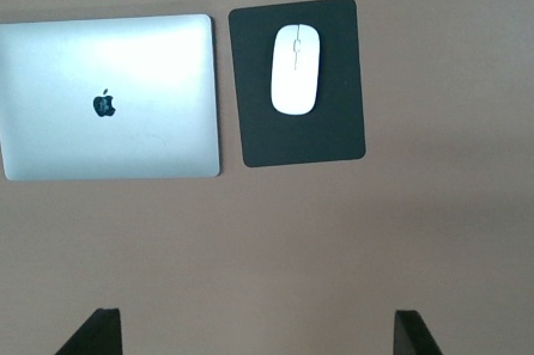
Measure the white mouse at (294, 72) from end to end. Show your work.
Physical size ~ 11.4 cm
Edge pixels: (292, 114), (298, 23)
Apparent size = sqrt((298 - 292)**2 + (114 - 23)**2) = 91 px
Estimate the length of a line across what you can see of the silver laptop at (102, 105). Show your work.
Physical size ~ 21.1 cm
Edge pixels: (99, 20), (106, 178)
Apparent size = sqrt((106 - 99)**2 + (178 - 20)**2) = 158 px
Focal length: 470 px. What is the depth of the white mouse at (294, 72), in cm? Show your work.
Distance = focal length * physical size / apparent size = 470 * 11.4 / 91 = 58.9 cm
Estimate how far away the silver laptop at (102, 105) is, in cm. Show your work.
Distance = focal length * physical size / apparent size = 470 * 21.1 / 158 = 62.8 cm
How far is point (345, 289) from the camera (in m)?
0.65
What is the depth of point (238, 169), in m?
0.63
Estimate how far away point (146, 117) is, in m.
0.62
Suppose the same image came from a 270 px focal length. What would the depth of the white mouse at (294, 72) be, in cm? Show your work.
Distance = focal length * physical size / apparent size = 270 * 11.4 / 91 = 33.8 cm
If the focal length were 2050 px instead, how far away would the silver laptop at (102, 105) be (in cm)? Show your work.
Distance = focal length * physical size / apparent size = 2050 * 21.1 / 158 = 273.8 cm
